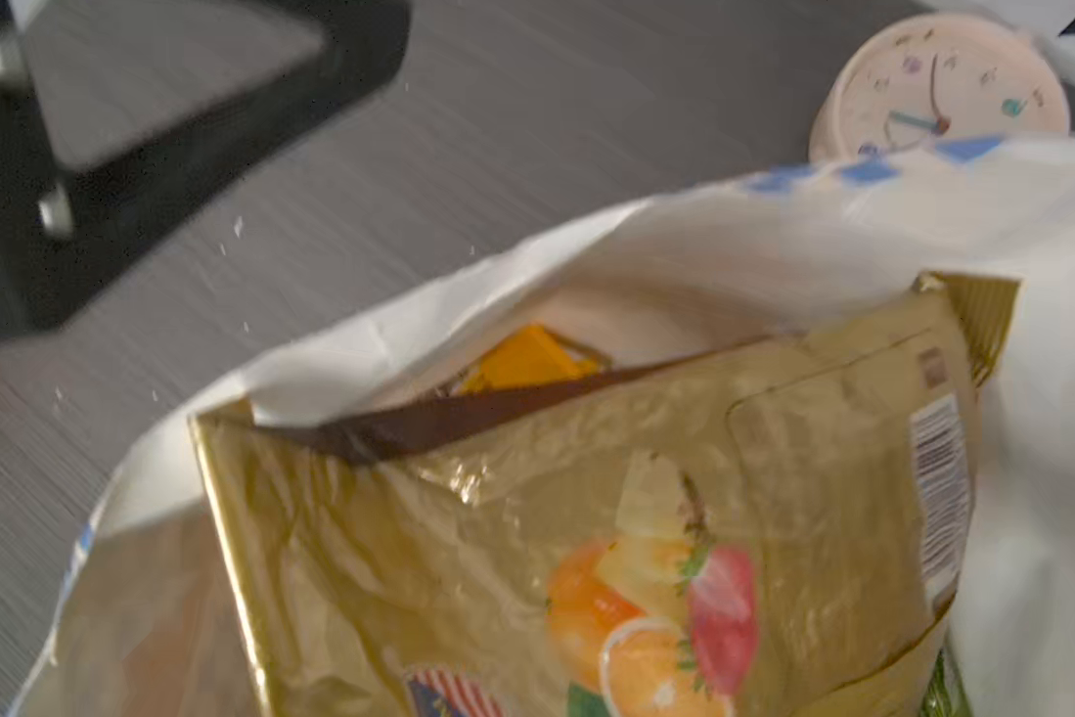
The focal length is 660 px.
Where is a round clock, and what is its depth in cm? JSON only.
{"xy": [942, 75], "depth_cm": 37.8}
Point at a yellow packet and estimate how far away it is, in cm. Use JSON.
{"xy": [583, 605], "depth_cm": 16.5}
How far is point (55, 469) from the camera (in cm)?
42.7
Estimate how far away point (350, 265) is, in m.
0.43
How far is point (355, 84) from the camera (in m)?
0.12
